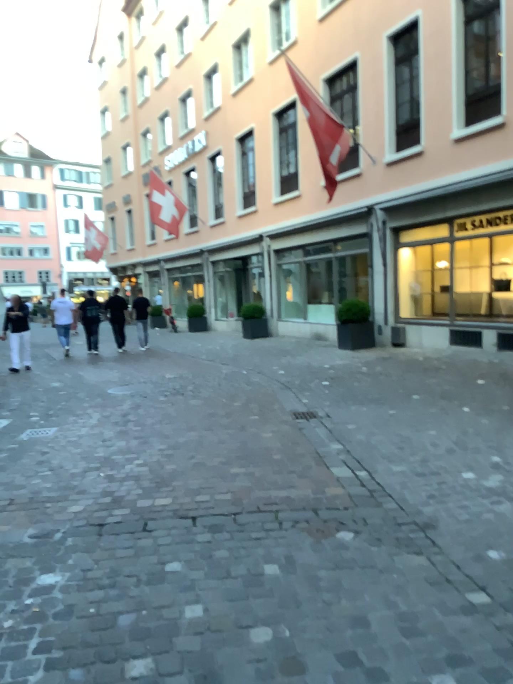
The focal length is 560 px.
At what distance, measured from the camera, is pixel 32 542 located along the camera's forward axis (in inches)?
123

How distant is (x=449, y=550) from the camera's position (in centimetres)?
284

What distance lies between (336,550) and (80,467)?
2.40 m

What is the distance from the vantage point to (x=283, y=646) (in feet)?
6.85

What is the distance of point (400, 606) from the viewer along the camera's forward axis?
2348 millimetres

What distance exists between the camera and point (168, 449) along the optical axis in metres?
4.82

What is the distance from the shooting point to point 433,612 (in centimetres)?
231

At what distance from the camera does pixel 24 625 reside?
227 cm

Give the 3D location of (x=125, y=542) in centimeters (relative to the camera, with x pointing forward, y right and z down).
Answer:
(301, -70, 112)

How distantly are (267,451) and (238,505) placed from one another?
45.1 inches

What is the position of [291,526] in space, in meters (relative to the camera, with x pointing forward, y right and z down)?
(3.18, 0.20, 1.09)

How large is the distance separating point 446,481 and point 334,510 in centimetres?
91

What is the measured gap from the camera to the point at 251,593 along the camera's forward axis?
2.45 m

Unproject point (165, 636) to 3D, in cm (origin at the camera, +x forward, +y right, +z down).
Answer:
(216, -35, 116)

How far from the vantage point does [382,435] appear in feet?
16.0
